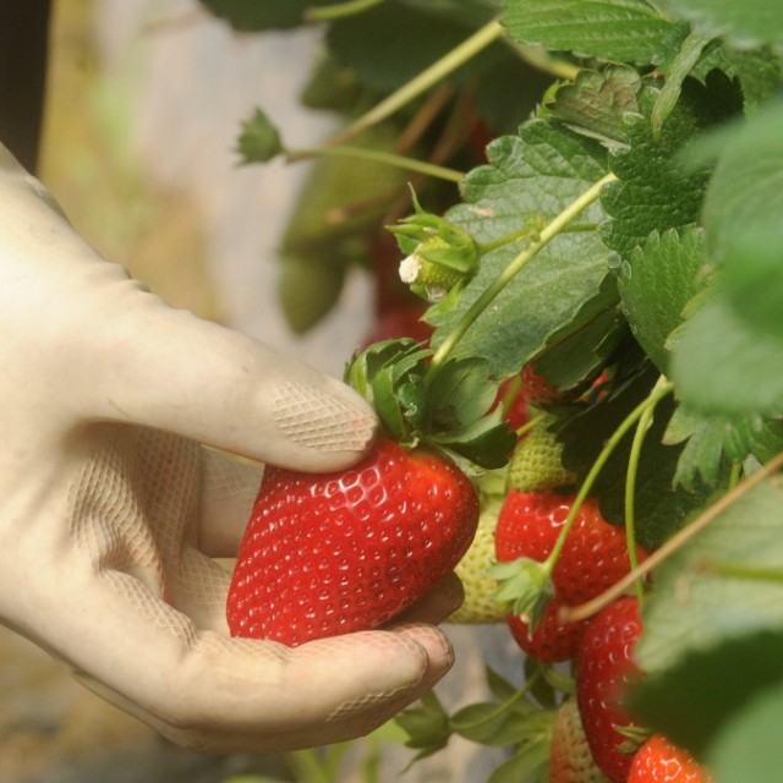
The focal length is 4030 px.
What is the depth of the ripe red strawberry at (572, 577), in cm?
96.9
